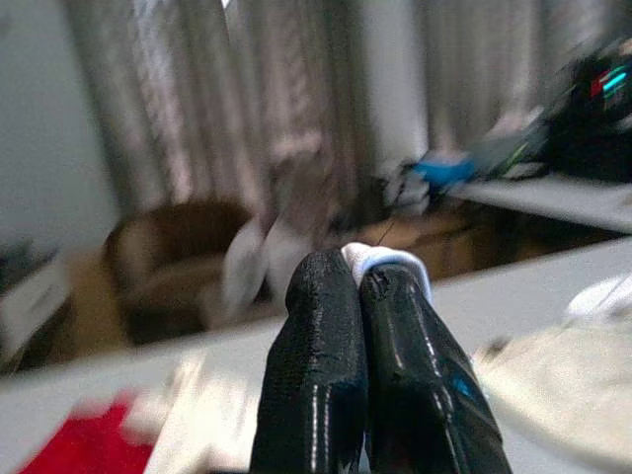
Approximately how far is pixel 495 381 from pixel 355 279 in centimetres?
47.3

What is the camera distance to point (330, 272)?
0.085 metres

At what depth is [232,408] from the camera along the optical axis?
417 mm

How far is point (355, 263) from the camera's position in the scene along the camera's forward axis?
9.0 cm

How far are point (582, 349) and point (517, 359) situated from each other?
7.6 centimetres

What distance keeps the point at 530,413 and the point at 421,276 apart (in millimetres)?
438

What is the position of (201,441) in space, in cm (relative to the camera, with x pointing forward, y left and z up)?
(37.1, 10.8, -18.9)

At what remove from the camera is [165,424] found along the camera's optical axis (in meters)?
0.424

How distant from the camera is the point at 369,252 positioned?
9.2 cm

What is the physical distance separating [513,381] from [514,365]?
0.027m

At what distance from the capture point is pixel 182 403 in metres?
0.431

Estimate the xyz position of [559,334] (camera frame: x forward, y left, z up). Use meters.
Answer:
(0.516, -0.310, -0.125)

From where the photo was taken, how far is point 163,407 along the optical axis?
442 mm

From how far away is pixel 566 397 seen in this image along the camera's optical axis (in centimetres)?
43.9

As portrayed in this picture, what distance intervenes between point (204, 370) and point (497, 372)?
1.186ft

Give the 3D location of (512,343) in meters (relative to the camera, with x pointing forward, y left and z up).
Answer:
(0.531, -0.256, -0.140)

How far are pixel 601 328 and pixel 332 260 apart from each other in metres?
0.553

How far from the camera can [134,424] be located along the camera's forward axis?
45.6cm
